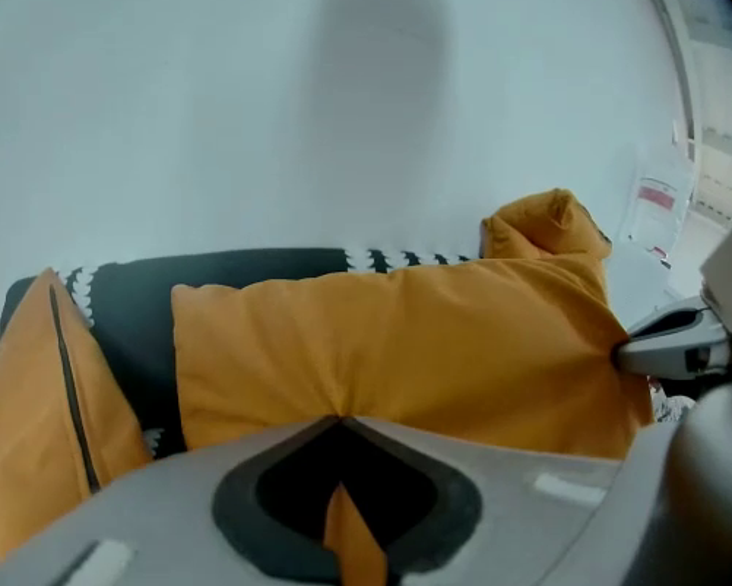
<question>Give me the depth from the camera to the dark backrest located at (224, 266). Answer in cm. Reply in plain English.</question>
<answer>The camera is separated from the dark backrest located at (224, 266) by 28.8 centimeters.</answer>
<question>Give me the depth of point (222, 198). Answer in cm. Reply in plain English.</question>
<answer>The camera is separated from point (222, 198) by 27.0 centimeters.</answer>
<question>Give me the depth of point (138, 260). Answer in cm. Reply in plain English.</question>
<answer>The camera is separated from point (138, 260) by 23.9 centimeters.</answer>
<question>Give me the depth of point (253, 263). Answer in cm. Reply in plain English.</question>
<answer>The camera is separated from point (253, 263) by 30.4 centimeters.</answer>
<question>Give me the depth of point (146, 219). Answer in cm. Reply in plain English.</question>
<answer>The camera is separated from point (146, 219) by 23.3 centimeters.</answer>
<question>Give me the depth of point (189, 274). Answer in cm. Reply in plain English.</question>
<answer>The camera is separated from point (189, 274) by 26.5 centimeters.</answer>
